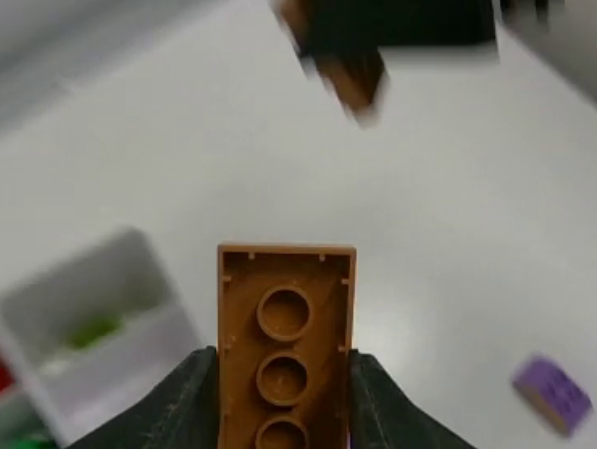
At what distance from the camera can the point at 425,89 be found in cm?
63.2

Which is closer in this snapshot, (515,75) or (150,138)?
(150,138)

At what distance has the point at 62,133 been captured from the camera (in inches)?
21.66

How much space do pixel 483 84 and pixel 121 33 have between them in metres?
0.354

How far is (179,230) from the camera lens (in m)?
0.524

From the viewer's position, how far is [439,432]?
9.0cm

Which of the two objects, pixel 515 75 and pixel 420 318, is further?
pixel 515 75

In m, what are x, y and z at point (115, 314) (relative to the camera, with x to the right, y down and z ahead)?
(-0.134, 0.066, 0.462)

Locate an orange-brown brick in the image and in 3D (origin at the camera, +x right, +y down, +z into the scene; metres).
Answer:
(286,375), at (-0.003, 0.034, 0.140)

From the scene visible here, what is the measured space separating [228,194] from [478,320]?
238 mm

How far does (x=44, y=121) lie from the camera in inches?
21.75

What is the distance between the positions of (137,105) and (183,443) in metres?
0.510

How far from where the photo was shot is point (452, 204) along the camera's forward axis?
22.68 inches

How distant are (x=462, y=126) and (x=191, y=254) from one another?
290 mm

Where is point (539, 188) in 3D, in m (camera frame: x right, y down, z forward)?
(0.229, -0.034, 0.599)

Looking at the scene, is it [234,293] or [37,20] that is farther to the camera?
[37,20]

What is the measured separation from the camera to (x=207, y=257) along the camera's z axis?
51.7 cm

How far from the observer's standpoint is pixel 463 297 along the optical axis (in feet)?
1.755
